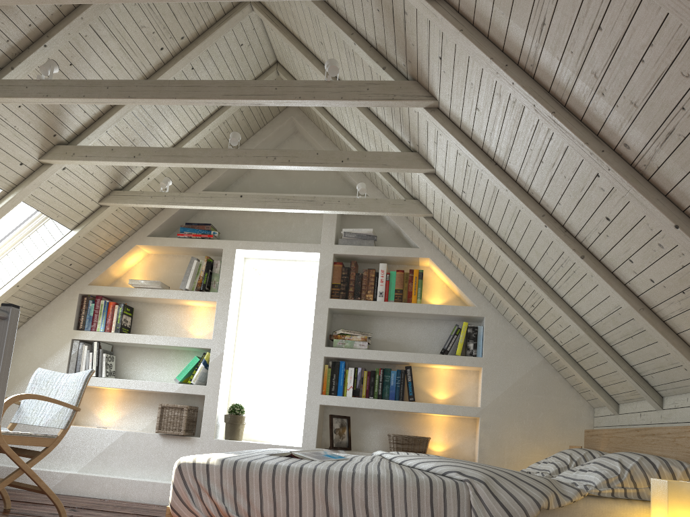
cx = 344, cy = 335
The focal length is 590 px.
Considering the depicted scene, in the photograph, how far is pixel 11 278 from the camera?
381cm

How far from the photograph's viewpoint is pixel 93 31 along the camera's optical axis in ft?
9.18

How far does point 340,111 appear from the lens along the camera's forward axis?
3488 mm

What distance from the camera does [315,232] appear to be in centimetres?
433

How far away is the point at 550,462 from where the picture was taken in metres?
2.83

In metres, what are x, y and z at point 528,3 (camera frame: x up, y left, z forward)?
(0.82, -0.46, 1.47)

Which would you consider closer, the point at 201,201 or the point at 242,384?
the point at 201,201

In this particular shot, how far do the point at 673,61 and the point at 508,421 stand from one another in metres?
2.76

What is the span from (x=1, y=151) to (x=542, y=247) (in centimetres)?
267

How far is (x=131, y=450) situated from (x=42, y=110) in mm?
2181

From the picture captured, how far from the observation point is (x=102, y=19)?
2.78 metres

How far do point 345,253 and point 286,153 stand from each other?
1160 mm

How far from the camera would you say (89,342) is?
433 centimetres

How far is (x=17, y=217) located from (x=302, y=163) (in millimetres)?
2034

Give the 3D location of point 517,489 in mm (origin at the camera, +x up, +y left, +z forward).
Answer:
(-489, -545, 1876)

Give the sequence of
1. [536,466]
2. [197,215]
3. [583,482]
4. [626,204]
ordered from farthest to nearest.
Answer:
[197,215] > [536,466] > [583,482] > [626,204]

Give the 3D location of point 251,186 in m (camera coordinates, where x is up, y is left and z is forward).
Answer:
(1.12, 0.71, 4.46)

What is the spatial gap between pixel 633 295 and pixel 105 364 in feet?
11.3

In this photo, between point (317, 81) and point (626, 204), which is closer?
point (626, 204)

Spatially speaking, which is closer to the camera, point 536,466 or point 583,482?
point 583,482

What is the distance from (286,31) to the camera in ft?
10.4

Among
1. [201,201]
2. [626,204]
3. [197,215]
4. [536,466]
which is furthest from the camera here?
[197,215]

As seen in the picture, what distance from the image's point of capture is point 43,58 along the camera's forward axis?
269 cm
